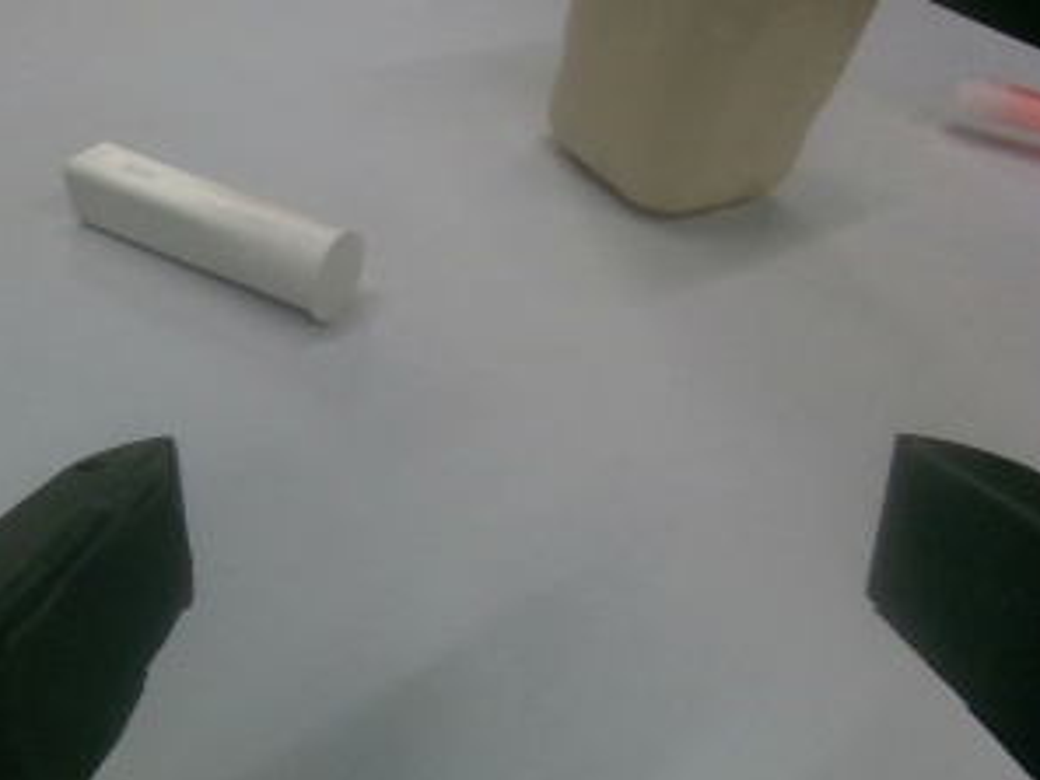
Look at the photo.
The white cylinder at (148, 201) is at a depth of 21.0 cm.
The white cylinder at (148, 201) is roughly 2.3 cm across.
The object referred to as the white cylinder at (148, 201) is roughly 8.8 cm long.
